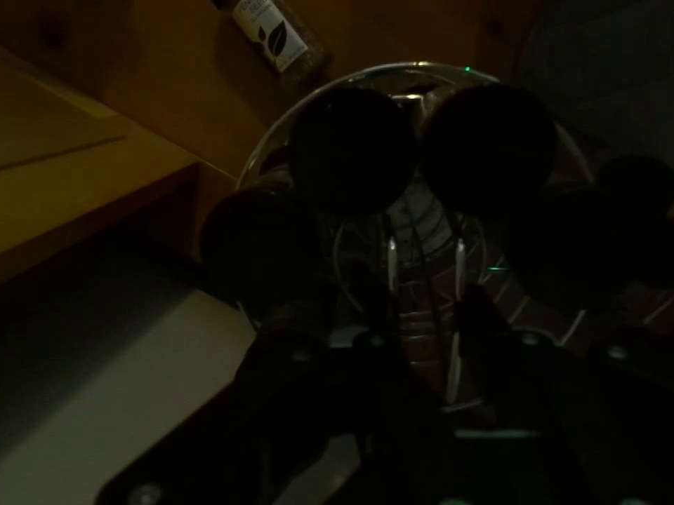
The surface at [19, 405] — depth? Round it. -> 28 centimetres
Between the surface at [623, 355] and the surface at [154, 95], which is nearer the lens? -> the surface at [623, 355]
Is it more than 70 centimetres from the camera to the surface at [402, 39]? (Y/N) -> N
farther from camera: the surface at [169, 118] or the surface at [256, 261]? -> the surface at [169, 118]
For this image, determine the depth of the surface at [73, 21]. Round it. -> 40 centimetres
